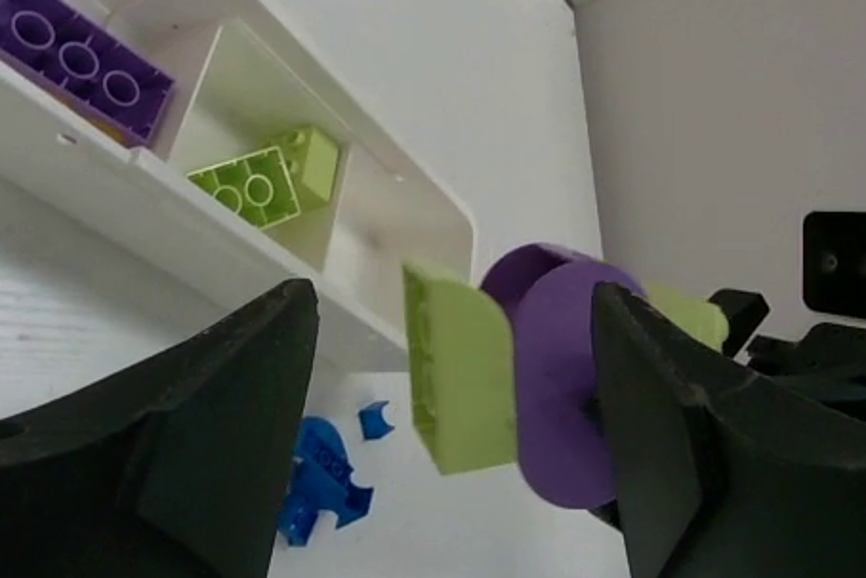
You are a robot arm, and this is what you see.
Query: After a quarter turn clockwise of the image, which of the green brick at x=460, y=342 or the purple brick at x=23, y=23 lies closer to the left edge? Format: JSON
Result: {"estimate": "the green brick"}
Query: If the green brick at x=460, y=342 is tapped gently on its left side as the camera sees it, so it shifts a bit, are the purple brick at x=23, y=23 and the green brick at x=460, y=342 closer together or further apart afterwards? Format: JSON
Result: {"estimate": "further apart"}
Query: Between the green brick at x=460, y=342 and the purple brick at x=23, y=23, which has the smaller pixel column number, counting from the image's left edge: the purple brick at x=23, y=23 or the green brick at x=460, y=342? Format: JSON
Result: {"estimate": "the purple brick"}
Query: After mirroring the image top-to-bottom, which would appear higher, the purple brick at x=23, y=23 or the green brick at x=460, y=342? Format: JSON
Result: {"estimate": "the green brick"}
